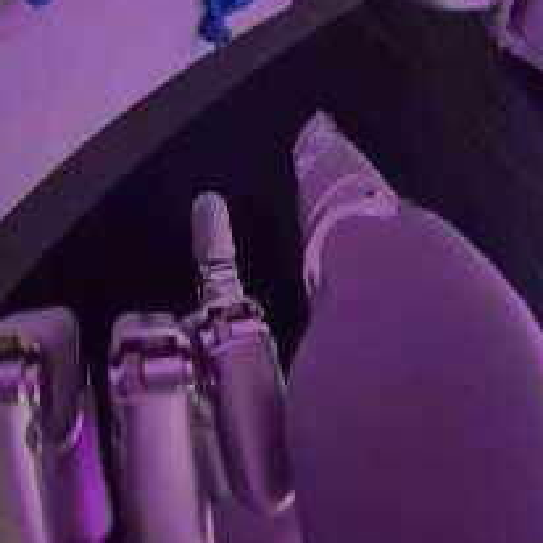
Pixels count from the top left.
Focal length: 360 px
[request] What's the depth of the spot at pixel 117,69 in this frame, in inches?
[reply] Approx. 8.0 in.
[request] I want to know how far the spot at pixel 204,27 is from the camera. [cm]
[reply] Approx. 24.9 cm.
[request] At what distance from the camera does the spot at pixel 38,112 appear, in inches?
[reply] Approx. 6.3 in.
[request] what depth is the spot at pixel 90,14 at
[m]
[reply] Approx. 0.147 m.
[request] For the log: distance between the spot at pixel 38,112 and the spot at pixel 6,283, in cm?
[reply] Approx. 14.5 cm.
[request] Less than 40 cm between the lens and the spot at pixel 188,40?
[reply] Yes.
